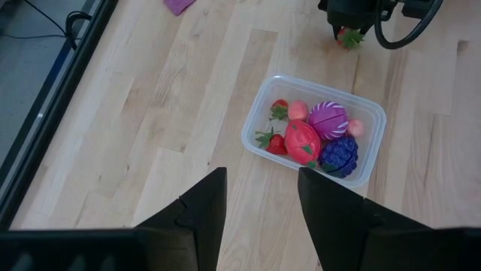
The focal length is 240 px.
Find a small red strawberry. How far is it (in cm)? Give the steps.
Pixel: (349, 37)
Edges: (337, 36), (360, 41)
Size in the image = √((360 - 337)² + (41 - 36)²) = 24 px
Real size ≈ 3.8 cm
Distance = focal length × real size / size in the image = 240 × 3.8 / 24 = 38.0 cm
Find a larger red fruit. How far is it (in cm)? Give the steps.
Pixel: (303, 141)
Edges: (297, 161), (307, 124)
Size in the image = √((307 - 297)² + (161 - 124)²) = 38 px
Real size ≈ 5.2 cm
Distance = focal length × real size / size in the image = 240 × 5.2 / 38 = 32.8 cm
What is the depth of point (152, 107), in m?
0.426
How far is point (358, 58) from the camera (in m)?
0.397
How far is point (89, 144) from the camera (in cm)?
42.3
